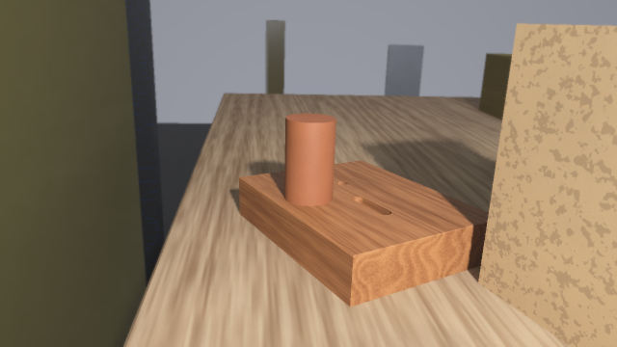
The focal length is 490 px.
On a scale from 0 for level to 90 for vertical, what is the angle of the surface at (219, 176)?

0 deg

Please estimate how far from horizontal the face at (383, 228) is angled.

0 deg

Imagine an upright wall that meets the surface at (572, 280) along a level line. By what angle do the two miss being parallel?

0 deg

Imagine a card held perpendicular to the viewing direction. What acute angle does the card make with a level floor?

73 deg

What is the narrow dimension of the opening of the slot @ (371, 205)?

8 mm

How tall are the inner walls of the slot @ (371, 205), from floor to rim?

4 mm

